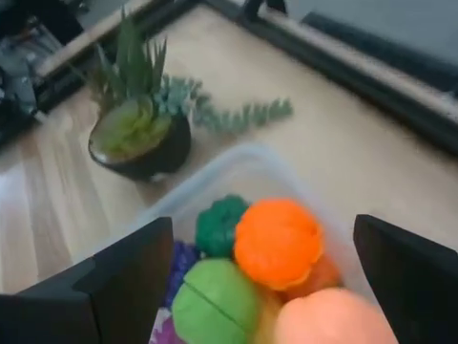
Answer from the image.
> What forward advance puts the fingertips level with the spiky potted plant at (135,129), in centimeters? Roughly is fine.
17 centimeters
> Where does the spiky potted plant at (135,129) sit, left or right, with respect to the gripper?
left
